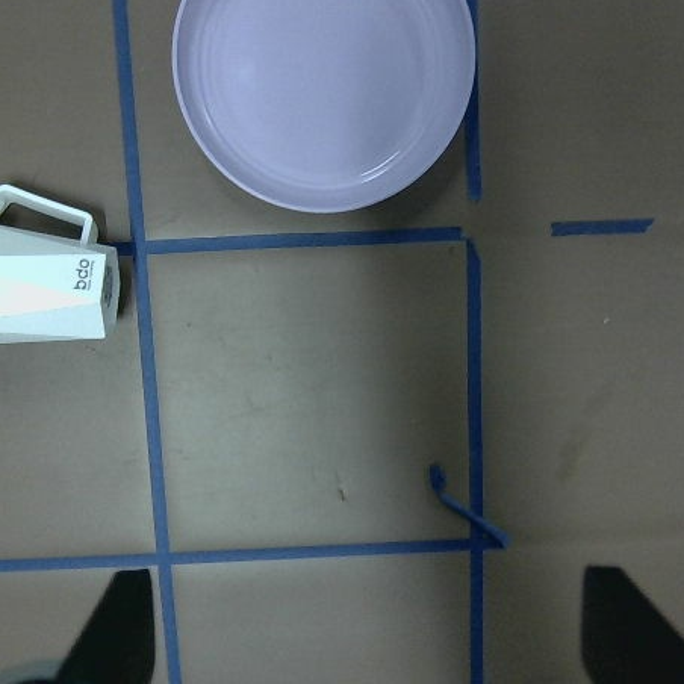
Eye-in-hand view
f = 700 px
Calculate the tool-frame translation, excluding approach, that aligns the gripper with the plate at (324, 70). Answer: left by 0.3 in and up by 7.7 in
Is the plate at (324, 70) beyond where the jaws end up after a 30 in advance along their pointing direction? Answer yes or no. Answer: no
